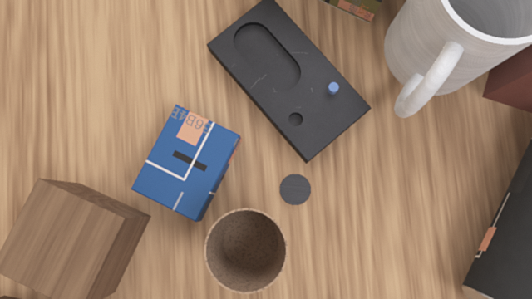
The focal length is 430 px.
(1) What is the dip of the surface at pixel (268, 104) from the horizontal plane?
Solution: ~0°
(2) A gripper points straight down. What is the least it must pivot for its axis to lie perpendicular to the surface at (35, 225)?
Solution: ~0°
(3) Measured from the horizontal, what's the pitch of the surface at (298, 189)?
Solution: ~0°
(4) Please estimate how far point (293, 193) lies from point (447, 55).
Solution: ~130 mm
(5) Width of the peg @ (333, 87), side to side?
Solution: ~6 mm
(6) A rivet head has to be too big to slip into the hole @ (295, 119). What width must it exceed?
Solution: ~10 mm
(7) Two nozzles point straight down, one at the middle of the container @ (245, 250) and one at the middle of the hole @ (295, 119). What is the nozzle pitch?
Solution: ~86 mm
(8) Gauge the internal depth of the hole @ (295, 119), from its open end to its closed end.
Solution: ~6 mm
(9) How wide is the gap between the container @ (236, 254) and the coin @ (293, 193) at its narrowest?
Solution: ~16 mm
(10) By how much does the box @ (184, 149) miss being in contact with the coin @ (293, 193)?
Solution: ~37 mm
